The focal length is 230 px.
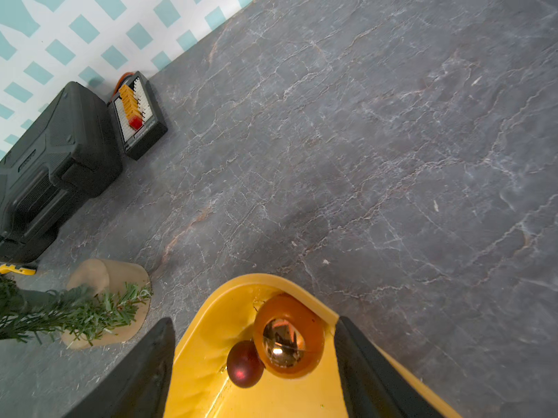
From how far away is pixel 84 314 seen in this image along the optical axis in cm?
18.7

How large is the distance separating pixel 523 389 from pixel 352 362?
12.9 cm

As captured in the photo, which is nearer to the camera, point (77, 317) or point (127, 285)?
point (77, 317)

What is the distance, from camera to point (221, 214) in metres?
0.24

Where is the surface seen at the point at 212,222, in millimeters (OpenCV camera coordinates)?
(-72, 13, 246)

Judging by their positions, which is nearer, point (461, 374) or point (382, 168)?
point (461, 374)

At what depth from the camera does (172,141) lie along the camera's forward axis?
31.1 centimetres

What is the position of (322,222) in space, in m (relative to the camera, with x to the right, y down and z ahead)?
(0.036, 0.010, 0.205)

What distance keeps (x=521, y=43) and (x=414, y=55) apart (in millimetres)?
68

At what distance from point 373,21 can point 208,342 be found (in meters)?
0.32

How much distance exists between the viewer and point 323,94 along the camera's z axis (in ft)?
0.80

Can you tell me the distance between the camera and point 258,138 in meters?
0.26

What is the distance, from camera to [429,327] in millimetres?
161

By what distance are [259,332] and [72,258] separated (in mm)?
329

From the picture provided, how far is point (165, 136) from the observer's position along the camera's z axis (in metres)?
0.32

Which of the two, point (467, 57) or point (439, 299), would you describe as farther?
point (467, 57)

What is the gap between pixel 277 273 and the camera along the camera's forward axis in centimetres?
20.5

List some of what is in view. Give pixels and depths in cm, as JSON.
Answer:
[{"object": "black box", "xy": [49, 170], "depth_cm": 28.3}, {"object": "plug board", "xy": [138, 114], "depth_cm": 32.9}, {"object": "small red ball", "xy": [244, 363], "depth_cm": 16.8}, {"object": "copper ball", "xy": [288, 336], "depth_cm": 15.0}]
